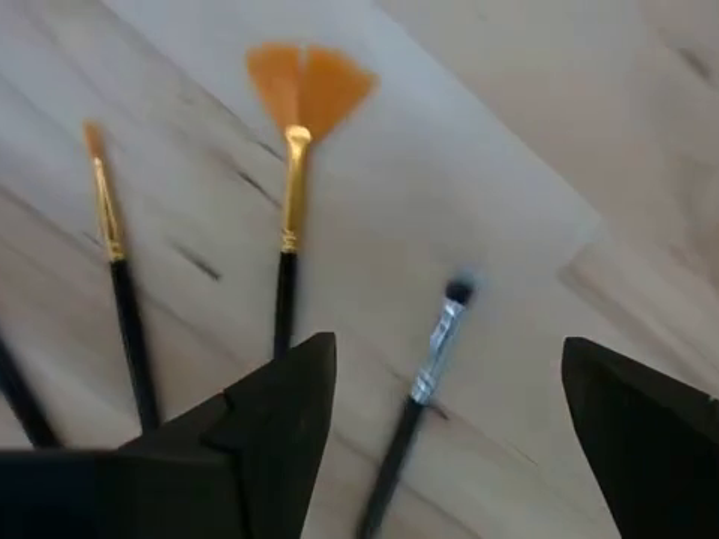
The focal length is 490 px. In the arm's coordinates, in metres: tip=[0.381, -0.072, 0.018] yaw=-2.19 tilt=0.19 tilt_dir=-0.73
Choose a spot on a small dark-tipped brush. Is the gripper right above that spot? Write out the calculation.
Small dark-tipped brush: pixel (433, 357)
Where the gripper would land: (442, 319)
Gap right in the picture ≈ -0.002 m
Gap up in the picture ≈ -0.011 m
Picture right, in the arm's axes = (cos(yaw), sin(yaw)) = (cos(-2.19), sin(-2.19)) = (-0.580, -0.814)
Picture up, in the arm's axes = (-sin(yaw), cos(yaw)) = (0.814, -0.580)
Move = gap right × picture right + gap up × picture up = -0.002 × (-0.580, -0.814) + (-0.011) × (0.814, -0.580) = (-0.008, 0.008) m
New position = tip + move = (0.381, -0.072) + (-0.008, 0.008) = (0.373, -0.064) m
Length of the move = √((-0.008)² + 0.008²) = 0.011 m
Lined up (within 0.02 m)? 0.011 < 0.02, so yes
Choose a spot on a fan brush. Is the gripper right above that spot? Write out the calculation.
Fan brush: pixel (301, 104)
Where the gripper would land: (442, 319)
Gap right in the picture ≈ -0.037 m
Gap up in the picture ≈ 0.059 m
Picture right, in the arm's axes = (cos(yaw), sin(yaw)) = (cos(-2.19), sin(-2.19)) = (-0.580, -0.814)
Picture up, in the arm's axes = (-sin(yaw), cos(yaw)) = (0.814, -0.580)
Move = gap right × picture right + gap up × picture up = -0.037 × (-0.580, -0.814) + 0.059 × (0.814, -0.580) = (0.069, -0.004) m
New position = tip + move = (0.381, -0.072) + (0.069, -0.004) = (0.450, -0.076) m
Length of the move = √(0.069² + (-0.004)²) = 0.069 m
Lined up (within 0.02 m)? 0.069 ≥ 0.02, so no
